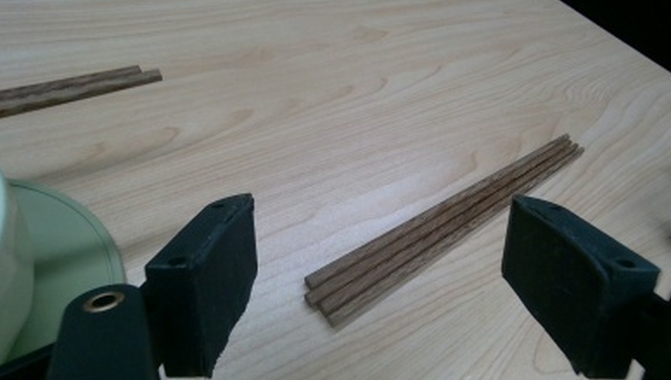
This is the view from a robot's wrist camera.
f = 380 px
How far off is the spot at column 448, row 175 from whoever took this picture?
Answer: 25.6 centimeters
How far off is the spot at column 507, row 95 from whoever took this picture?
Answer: 32.9 centimeters
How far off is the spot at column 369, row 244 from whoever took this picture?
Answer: 20.6 centimeters
